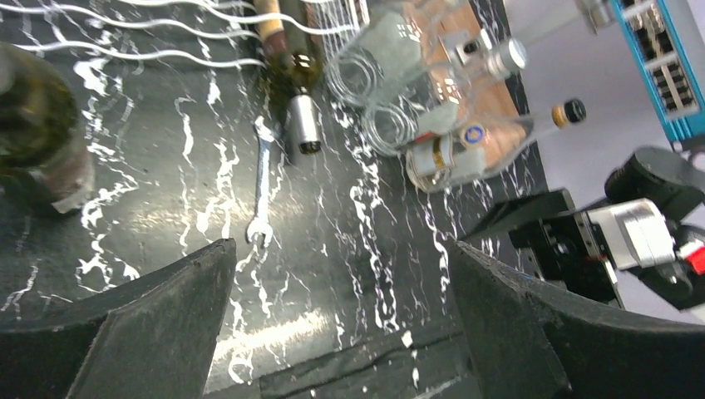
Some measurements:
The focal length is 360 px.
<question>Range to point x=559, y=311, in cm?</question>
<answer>7.4 centimeters</answer>
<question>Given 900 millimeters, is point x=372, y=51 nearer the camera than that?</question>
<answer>yes</answer>
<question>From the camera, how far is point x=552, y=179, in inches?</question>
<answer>32.8 inches</answer>
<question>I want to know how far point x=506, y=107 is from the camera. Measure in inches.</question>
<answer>29.8 inches</answer>
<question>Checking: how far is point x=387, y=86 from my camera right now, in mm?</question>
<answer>525 millimeters</answer>
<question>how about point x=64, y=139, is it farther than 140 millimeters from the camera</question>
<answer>yes</answer>
